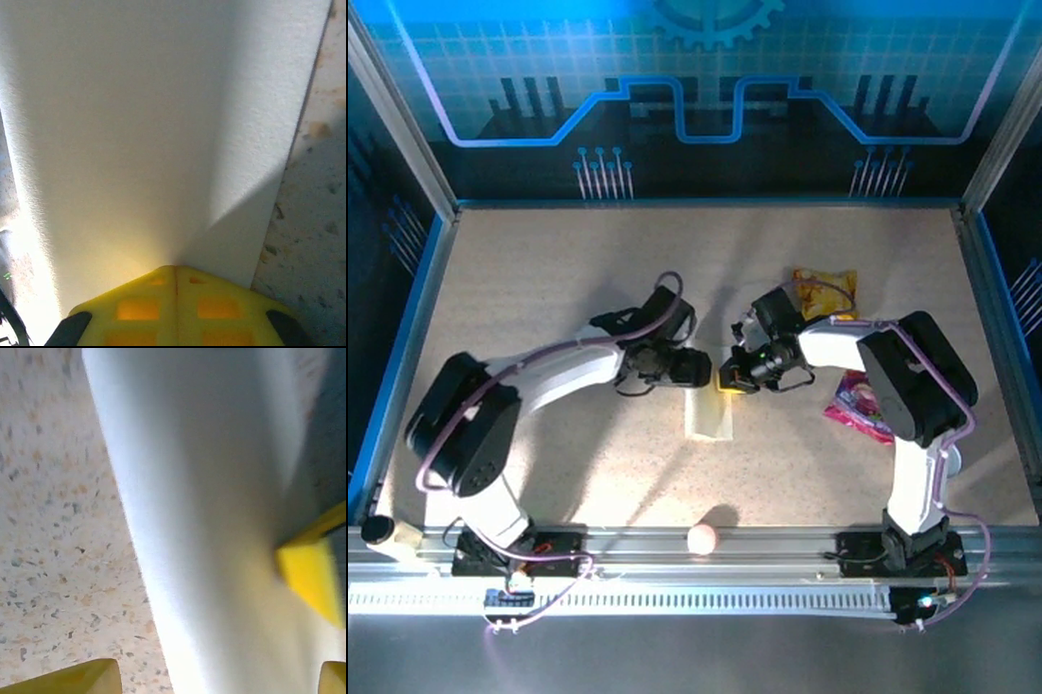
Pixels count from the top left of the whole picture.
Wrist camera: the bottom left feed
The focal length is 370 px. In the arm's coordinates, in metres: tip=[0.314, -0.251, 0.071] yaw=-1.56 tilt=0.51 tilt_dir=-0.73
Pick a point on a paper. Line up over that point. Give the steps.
Paper: at (214, 556)
Spot straight below the gripper: (168, 616)
Error right in the image ≈ 0.018 m
Error up in the image ≈ 0.024 m
Image right, in the arm's axes = (cos(yaw), sin(yaw)) = (cos(-1.56), sin(-1.56)) = (0.011, -1.000)
Image up, in the arm's axes = (-sin(yaw), cos(yaw)) = (1.000, 0.011)
Move = error right × image right + error up × image up = 0.018 × (0.011, -1.000) + 0.024 × (1.000, 0.011) = (0.024, -0.018) m
Goal = tip + move = (0.314, -0.251) + (0.024, -0.018) = (0.338, -0.269) m
Length of the move = √(0.024² + (-0.018)²) = 0.030 m
Lined up to begin with (within 0.02 m)? 0.030 ≥ 0.02, so no
